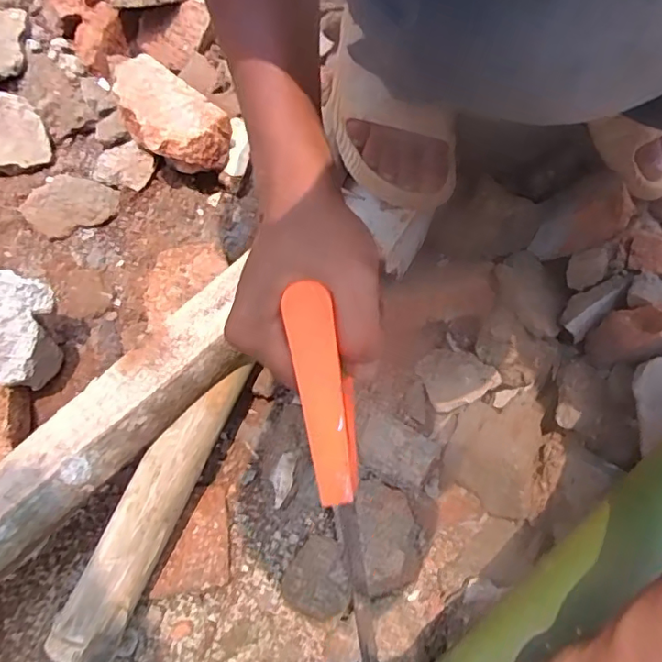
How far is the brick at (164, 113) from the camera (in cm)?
55.9
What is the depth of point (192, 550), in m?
0.444
